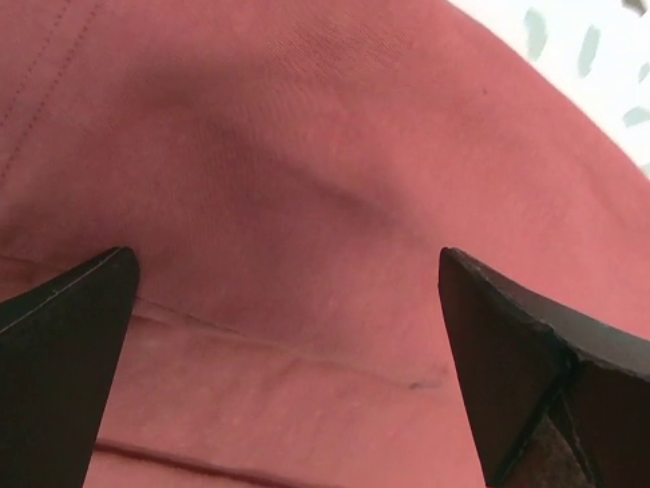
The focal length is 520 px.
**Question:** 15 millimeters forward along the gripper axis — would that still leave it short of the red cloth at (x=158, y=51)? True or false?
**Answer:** true

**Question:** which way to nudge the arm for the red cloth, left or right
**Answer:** left

